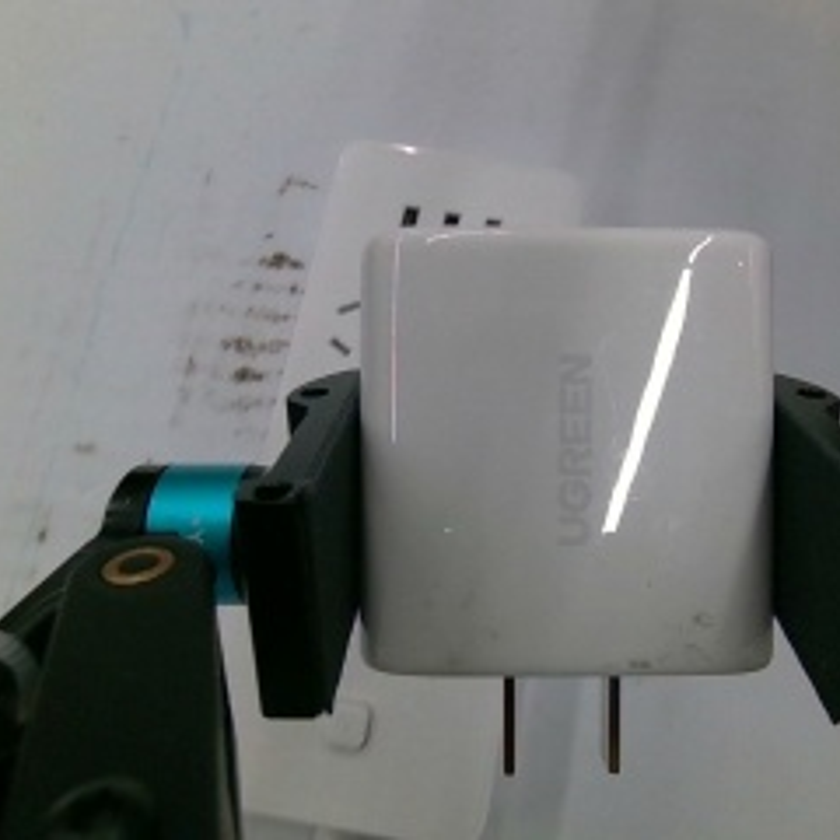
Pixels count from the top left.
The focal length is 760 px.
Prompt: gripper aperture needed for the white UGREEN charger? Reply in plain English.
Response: The white UGREEN charger has a width of 0.051 m.

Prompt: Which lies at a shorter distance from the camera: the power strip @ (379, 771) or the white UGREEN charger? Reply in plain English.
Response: Of the white UGREEN charger and the power strip @ (379, 771), the one nearer the lens is the white UGREEN charger.

